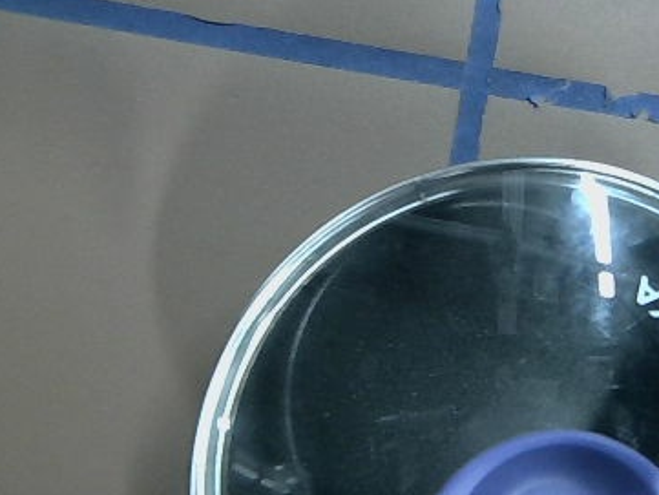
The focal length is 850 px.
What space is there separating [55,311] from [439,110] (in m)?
0.156

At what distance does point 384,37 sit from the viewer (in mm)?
305

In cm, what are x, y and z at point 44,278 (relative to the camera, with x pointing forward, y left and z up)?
(32.0, 10.2, -1.1)

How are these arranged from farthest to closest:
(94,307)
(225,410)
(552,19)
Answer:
1. (94,307)
2. (552,19)
3. (225,410)

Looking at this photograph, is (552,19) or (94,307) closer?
(552,19)

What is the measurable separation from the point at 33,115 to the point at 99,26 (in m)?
0.040

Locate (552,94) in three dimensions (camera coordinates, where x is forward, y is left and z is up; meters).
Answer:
(0.301, -0.081, 0.056)

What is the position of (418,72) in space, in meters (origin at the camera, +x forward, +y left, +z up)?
(0.305, -0.032, 0.063)

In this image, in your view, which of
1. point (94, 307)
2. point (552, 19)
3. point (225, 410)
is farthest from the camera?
point (94, 307)

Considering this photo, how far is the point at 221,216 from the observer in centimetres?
31.4

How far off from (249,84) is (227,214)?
4.7 cm

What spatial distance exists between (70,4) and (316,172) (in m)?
0.104

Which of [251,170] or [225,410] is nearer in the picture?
[225,410]

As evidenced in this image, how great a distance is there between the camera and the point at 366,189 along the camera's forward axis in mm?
309

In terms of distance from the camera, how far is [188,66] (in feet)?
1.019

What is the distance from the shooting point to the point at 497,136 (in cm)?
30.4

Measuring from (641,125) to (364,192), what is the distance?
0.105 metres

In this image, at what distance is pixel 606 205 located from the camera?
0.242 metres

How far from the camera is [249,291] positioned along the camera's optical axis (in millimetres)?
315

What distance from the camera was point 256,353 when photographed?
248mm

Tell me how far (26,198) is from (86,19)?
67 mm

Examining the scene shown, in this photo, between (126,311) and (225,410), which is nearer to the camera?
(225,410)

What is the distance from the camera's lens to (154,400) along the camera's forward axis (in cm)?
32.0
